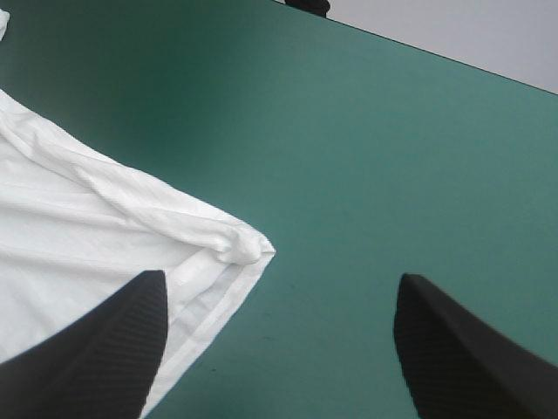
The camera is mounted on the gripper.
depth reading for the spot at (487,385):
2.9 in
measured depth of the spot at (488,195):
20.6 in
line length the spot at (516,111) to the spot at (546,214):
5.9 in
